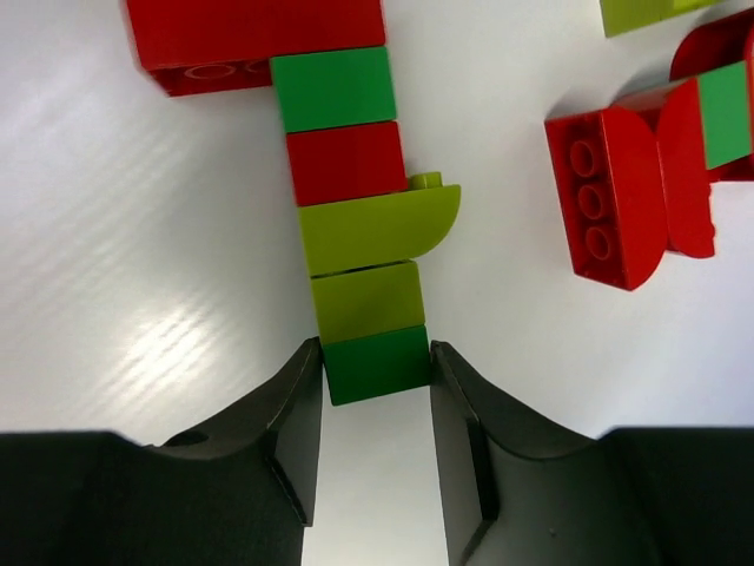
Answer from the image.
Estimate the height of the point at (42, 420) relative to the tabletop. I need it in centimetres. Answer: 0.0 cm
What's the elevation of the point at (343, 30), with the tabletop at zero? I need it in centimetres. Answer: 3.4 cm
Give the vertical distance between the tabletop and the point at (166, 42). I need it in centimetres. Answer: 3.3 cm
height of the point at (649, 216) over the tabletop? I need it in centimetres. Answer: 3.1 cm
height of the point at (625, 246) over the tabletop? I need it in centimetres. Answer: 3.1 cm
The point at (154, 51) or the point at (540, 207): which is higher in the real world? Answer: the point at (154, 51)
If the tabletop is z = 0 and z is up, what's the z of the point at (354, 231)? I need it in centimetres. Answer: 3.7 cm
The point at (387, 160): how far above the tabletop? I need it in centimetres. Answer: 3.6 cm
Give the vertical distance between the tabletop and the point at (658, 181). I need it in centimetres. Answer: 3.1 cm
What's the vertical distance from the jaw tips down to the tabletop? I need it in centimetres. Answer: 2.7 cm
